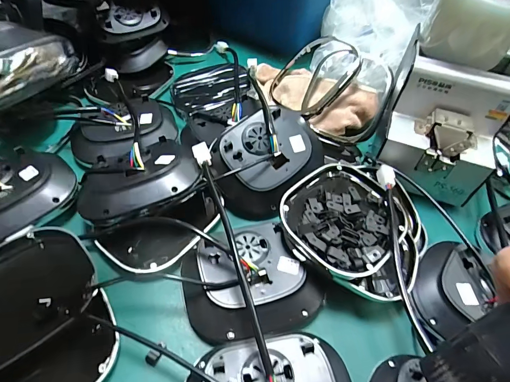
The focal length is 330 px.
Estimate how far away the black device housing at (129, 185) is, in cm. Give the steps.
Edges: (77, 208), (194, 158)
Real size ≈ 14.5 cm
Apparent size = √((194 - 77)² + (208 - 158)²) = 127 px
Distance from the camera = focal length · real size / apparent size = 330 · 14.5 / 127 = 37.7 cm
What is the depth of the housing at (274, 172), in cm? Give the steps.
Edges: (225, 202), (315, 134)
Real size ≈ 13.8 cm
Apparent size = √((315 - 225)² + (202 - 134)²) = 113 px
Distance from the camera = focal length · real size / apparent size = 330 · 13.8 / 113 = 40.3 cm
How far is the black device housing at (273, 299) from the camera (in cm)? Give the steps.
Edges: (186, 313), (327, 284)
Real size ≈ 14.6 cm
Apparent size = √((327 - 186)² + (313 - 284)²) = 144 px
Distance from the camera = focal length · real size / apparent size = 330 · 14.6 / 144 = 33.5 cm
